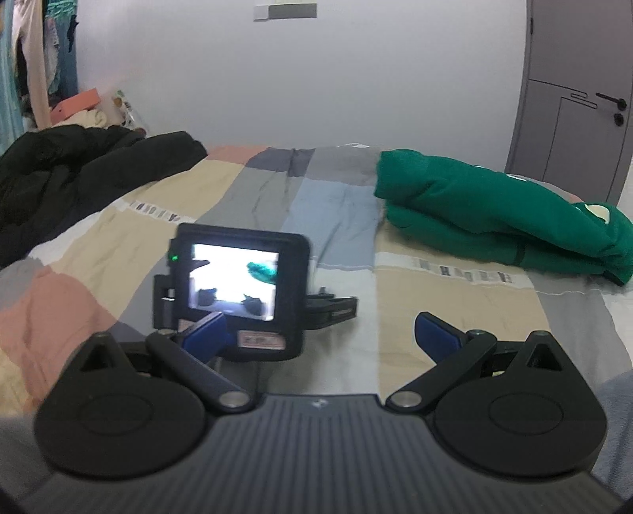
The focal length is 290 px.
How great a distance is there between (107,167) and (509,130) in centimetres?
208.1

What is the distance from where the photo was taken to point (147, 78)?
4.499 ft

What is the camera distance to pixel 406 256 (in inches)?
15.44

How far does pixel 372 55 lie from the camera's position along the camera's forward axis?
4.383 ft

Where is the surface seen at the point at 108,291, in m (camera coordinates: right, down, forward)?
(-0.291, 0.054, 0.317)

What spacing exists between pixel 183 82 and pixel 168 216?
1.467 metres

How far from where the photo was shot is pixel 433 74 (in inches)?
53.75

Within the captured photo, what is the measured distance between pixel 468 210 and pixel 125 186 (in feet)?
2.230

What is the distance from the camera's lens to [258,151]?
0.701m

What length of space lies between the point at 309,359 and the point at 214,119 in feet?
5.642

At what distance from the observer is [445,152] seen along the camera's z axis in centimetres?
163.9

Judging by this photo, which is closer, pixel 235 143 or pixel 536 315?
pixel 536 315

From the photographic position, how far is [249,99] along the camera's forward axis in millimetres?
1502

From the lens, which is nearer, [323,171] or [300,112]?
[323,171]

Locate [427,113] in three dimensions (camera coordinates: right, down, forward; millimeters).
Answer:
(626, -821, 1508)

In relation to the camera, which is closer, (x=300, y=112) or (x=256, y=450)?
(x=256, y=450)

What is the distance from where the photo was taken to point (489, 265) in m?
0.367

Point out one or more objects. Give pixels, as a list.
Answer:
- grey door [578,99]
